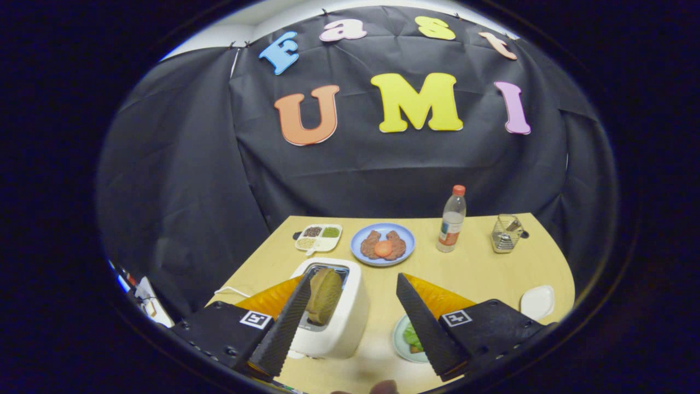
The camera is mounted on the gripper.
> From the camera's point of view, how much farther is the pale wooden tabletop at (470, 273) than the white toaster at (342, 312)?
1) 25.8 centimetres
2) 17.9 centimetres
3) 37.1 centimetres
2) 17.9 centimetres
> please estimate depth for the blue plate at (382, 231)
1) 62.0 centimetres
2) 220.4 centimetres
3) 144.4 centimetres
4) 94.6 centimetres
1) 62.0 centimetres
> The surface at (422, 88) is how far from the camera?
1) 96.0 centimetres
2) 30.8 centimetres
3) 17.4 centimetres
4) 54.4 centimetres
4) 54.4 centimetres
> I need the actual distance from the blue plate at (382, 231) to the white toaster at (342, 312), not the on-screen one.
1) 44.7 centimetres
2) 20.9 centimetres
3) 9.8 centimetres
1) 44.7 centimetres
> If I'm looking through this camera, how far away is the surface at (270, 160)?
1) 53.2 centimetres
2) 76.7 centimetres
2) 76.7 centimetres
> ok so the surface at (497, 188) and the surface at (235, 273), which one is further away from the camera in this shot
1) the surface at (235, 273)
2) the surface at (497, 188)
2) the surface at (497, 188)
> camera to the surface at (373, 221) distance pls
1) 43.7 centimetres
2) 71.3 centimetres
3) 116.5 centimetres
2) 71.3 centimetres
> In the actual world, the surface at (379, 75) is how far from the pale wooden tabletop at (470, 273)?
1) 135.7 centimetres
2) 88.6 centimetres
2) 88.6 centimetres
